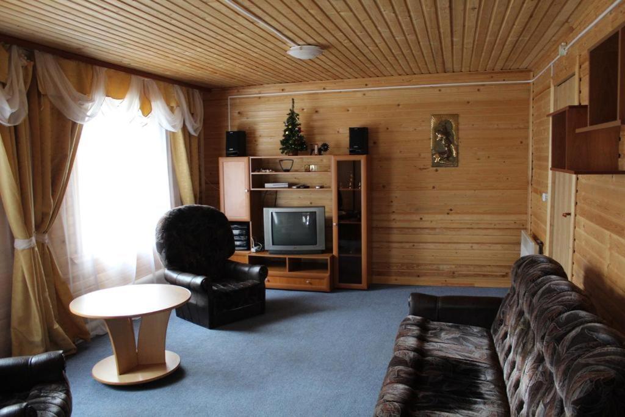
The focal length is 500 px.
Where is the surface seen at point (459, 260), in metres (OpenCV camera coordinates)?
(1.72, 0.61, 5.80)

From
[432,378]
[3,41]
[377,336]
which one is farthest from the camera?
[377,336]

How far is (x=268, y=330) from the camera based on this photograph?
441 centimetres

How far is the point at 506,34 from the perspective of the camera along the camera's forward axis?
383 centimetres

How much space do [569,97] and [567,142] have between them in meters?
1.35

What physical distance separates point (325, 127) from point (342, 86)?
1.73 ft

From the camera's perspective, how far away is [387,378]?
97.8 inches

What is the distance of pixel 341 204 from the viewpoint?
227 inches

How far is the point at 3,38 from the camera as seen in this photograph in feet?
11.5

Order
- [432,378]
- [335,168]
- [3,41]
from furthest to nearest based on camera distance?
1. [335,168]
2. [3,41]
3. [432,378]

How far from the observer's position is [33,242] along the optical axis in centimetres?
379

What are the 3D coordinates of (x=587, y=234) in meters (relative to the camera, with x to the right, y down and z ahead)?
(1.70, 0.16, 3.06)

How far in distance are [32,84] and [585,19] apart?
402 centimetres

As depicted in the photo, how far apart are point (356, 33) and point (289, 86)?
2.47m

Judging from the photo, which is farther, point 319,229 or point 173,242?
point 319,229

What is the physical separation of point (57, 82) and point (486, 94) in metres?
4.29

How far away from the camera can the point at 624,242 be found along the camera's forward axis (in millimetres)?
2391

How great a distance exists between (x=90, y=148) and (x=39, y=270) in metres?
1.24

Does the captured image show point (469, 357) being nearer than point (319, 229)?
Yes

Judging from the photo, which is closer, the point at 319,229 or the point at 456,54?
the point at 456,54

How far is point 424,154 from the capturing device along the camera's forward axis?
575 cm

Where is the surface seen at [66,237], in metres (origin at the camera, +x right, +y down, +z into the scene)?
(-2.11, 0.25, 4.27)

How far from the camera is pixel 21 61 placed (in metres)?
3.69
